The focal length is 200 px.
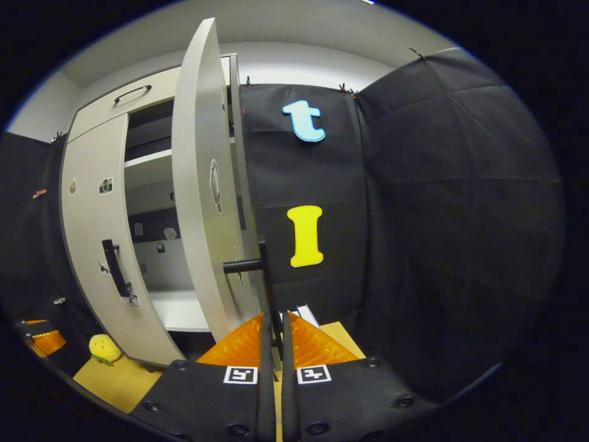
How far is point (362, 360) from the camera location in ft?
0.208

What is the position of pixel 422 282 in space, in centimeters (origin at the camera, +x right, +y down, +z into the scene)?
(52.5, 27.3, 63.5)

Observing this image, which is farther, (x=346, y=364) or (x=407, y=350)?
(x=407, y=350)

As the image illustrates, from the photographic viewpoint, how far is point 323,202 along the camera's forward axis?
79.2cm

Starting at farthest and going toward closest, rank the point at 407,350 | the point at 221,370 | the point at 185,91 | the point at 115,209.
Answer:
the point at 407,350
the point at 115,209
the point at 185,91
the point at 221,370

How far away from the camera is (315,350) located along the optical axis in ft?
0.266

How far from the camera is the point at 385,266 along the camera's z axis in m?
0.804

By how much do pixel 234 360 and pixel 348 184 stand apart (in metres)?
0.822

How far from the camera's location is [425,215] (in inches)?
24.20

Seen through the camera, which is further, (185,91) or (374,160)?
(374,160)

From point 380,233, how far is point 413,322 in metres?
0.499

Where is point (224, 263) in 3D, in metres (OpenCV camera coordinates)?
(-0.050, 0.034, 0.132)

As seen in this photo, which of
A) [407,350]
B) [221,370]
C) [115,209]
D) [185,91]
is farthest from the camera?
[407,350]

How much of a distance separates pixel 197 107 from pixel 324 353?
176 mm

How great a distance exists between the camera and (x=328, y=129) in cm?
77.5

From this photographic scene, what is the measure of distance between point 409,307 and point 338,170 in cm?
74.7

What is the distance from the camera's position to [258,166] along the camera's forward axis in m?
0.729

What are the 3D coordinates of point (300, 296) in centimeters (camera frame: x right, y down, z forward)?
(3.5, 38.4, 82.3)

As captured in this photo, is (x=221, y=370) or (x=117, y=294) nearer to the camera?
(x=221, y=370)

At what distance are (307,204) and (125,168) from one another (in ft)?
2.120

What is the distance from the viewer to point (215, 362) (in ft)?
0.221

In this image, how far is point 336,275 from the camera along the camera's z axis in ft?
2.756

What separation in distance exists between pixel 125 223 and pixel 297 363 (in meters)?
0.365
